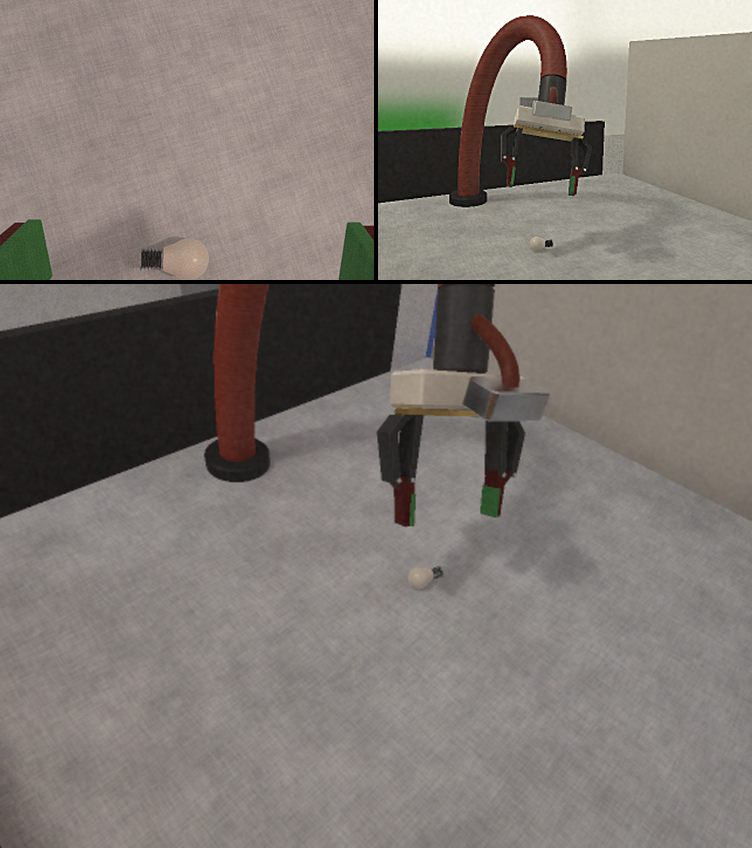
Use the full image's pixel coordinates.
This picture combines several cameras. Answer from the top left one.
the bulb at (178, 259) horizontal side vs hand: left
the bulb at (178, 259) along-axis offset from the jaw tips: 74mm
